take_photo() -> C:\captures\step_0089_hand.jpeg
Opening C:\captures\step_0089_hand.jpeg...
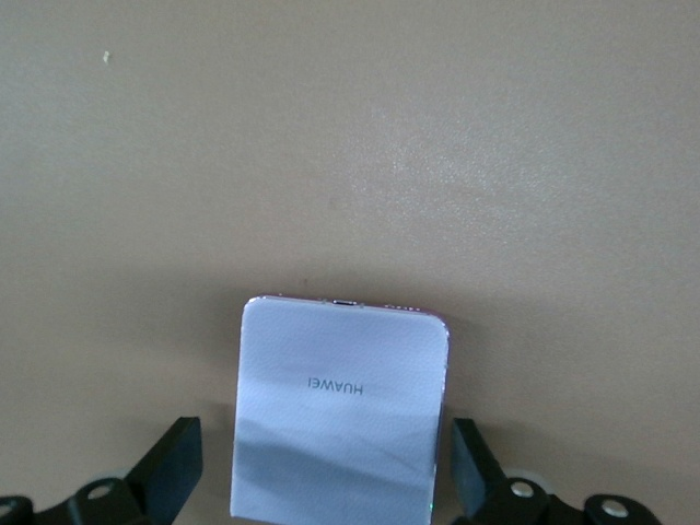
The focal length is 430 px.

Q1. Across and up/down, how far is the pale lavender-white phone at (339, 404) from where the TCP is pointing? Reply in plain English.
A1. Aligning the claw with the pale lavender-white phone at (339, 404) in the tool frame takes 0.6 cm to the right and 1.6 cm up.

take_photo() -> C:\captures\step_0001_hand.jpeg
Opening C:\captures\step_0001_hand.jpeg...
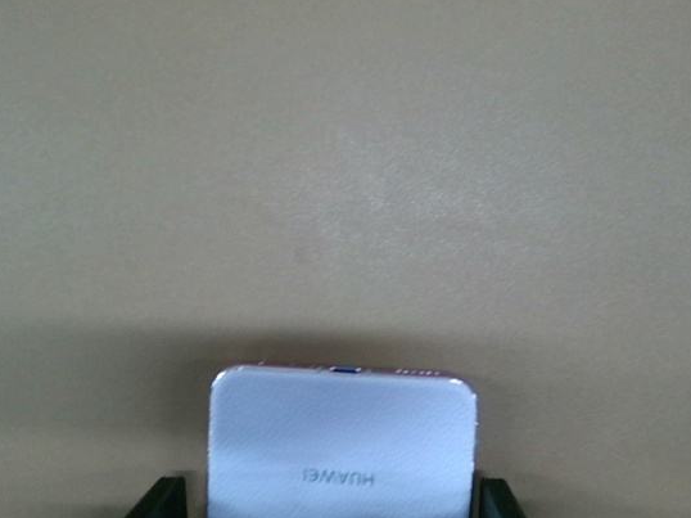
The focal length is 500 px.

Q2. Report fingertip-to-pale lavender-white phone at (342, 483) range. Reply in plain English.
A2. The straight-line distance between the gripper tips and the pale lavender-white phone at (342, 483) is 3.1 cm.

